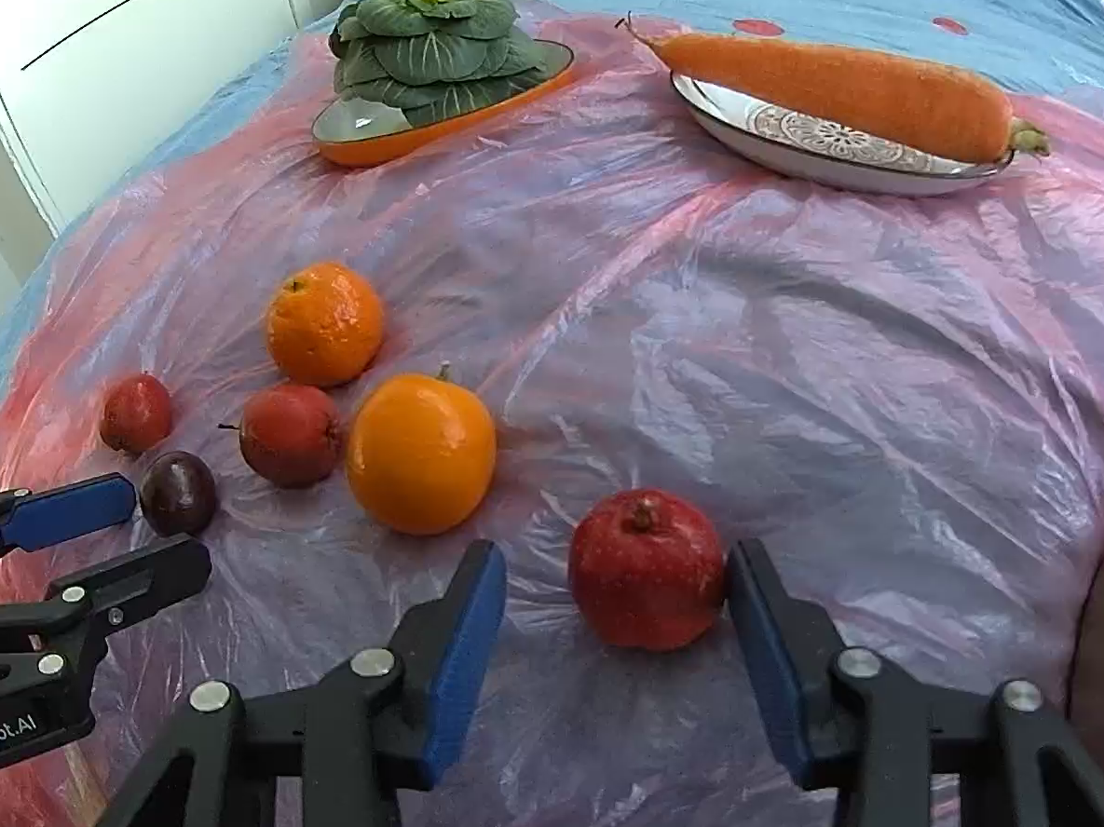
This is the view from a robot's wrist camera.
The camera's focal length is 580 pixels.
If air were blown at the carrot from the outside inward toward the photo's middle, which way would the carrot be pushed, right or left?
left
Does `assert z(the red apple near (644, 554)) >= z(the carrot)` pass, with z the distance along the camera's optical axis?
no
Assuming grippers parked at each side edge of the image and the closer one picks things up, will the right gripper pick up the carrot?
yes
